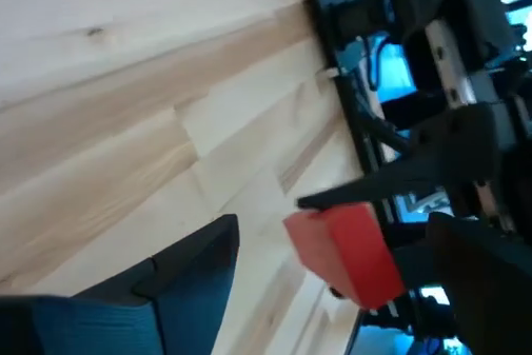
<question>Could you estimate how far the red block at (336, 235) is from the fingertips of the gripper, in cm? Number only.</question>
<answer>0.6</answer>
